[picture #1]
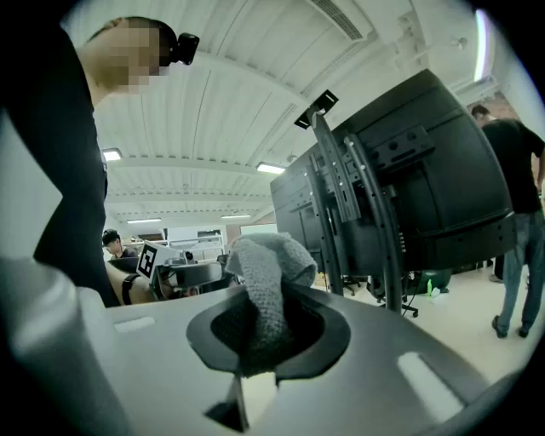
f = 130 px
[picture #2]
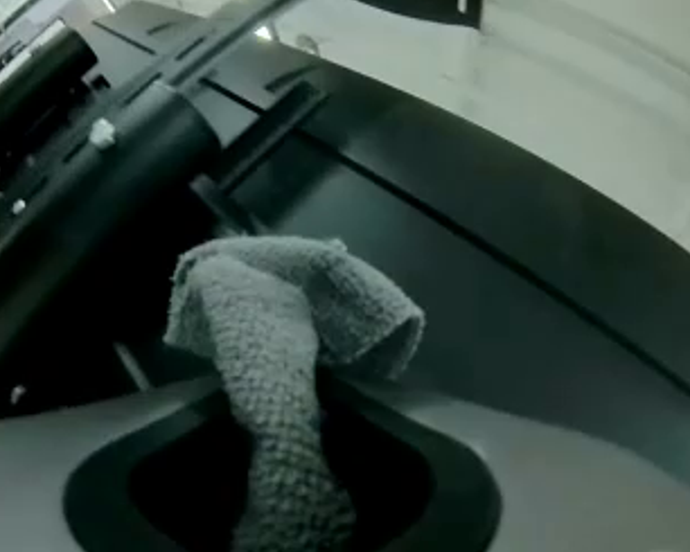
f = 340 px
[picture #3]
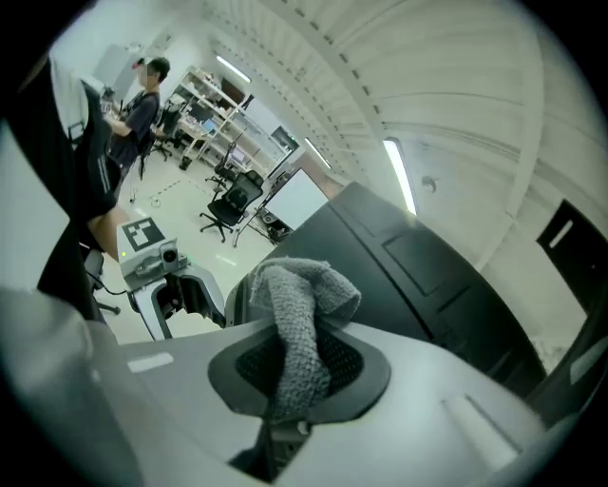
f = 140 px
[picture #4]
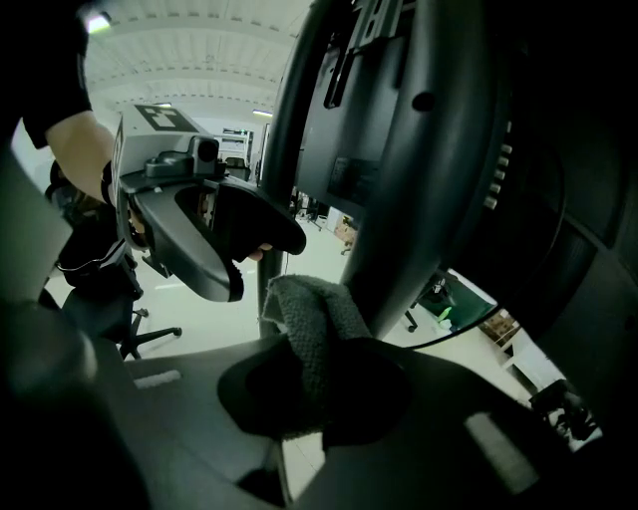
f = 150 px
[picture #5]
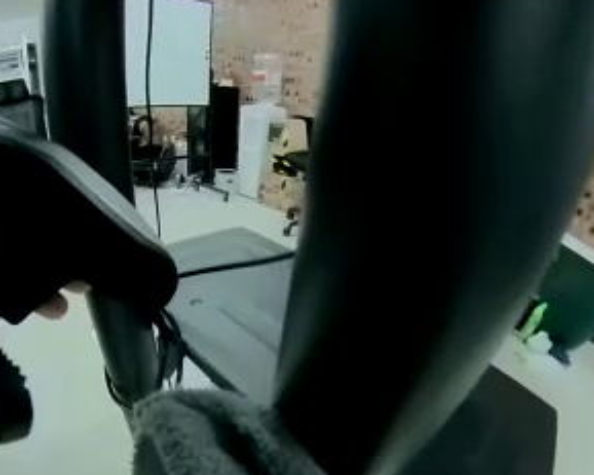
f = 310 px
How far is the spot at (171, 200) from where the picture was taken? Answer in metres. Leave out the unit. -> 2.89
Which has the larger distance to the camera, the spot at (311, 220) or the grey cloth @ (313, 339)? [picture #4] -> spot at (311, 220)
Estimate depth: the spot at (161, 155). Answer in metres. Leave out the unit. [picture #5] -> 3.52
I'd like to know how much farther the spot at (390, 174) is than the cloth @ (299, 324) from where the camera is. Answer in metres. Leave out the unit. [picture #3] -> 2.19
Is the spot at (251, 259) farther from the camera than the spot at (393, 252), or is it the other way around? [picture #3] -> spot at (251, 259)
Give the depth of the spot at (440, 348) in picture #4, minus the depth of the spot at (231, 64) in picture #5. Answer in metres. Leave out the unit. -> -2.08
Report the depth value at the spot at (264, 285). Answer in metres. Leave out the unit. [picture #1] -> 0.08
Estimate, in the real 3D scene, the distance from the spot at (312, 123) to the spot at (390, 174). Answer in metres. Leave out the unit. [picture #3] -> 2.69
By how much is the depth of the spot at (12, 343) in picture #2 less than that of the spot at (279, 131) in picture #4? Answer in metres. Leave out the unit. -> 0.05
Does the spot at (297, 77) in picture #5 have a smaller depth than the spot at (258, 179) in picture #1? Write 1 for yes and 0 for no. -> 1
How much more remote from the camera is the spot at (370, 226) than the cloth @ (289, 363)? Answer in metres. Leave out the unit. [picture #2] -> 0.16
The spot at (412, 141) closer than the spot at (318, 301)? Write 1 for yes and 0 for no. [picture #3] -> 0
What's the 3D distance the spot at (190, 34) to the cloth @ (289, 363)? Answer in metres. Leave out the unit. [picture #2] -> 0.28
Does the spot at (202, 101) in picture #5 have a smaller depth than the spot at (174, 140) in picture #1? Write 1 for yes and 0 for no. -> 0
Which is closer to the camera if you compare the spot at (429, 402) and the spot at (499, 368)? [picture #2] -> spot at (429, 402)
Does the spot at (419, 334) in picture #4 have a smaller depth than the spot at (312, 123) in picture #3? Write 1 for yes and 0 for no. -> 1
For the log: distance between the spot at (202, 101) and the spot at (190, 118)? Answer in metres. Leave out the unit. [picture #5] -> 0.55
